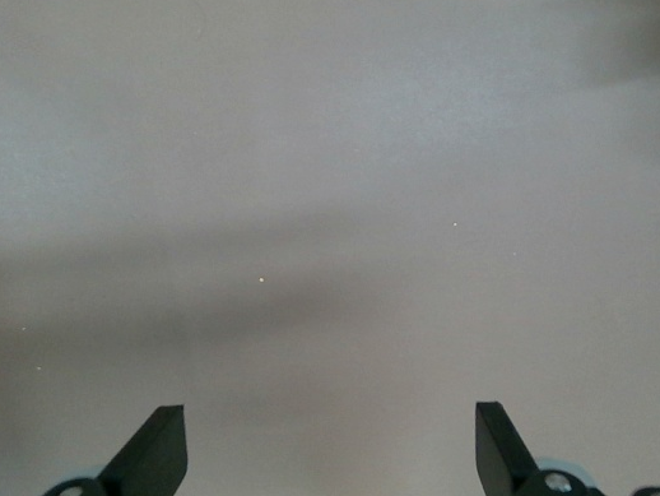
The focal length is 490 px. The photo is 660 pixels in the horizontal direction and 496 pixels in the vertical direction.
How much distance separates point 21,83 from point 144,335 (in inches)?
13.09

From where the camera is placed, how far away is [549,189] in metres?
0.56

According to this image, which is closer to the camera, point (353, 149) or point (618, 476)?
point (353, 149)

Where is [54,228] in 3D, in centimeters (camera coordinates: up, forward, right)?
(2.4, 62.3, -33.6)

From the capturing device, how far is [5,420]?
67.8 cm

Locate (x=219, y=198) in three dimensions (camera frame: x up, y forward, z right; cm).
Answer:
(6.0, 59.9, -13.1)

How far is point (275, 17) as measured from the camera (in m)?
0.55

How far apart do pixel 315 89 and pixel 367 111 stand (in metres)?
0.07

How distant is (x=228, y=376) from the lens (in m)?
0.64

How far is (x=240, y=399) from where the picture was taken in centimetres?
64.8

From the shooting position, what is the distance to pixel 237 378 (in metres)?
0.64

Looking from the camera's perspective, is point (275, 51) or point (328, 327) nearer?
point (275, 51)

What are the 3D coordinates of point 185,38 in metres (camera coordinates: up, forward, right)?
(0.239, 0.566, -0.165)

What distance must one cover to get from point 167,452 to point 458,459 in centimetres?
58.7

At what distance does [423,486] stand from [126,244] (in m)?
0.49

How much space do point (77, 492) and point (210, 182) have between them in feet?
1.67

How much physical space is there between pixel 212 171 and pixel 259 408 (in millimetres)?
307

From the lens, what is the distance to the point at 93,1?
56.6cm

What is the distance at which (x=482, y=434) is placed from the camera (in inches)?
6.29

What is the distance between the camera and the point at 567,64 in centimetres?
53.5

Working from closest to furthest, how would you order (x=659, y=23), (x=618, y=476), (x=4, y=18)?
1. (x=659, y=23)
2. (x=4, y=18)
3. (x=618, y=476)

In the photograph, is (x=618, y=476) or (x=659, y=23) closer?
(x=659, y=23)

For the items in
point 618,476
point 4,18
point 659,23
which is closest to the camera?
point 659,23
